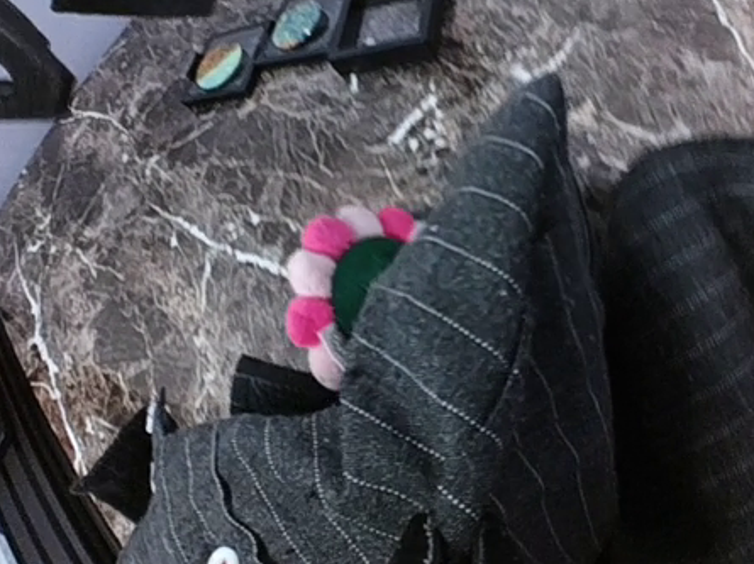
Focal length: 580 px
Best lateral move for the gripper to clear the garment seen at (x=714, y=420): left.
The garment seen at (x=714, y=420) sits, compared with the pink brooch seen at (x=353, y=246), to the right in the photo.
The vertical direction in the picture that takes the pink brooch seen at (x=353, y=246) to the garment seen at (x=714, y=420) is down.
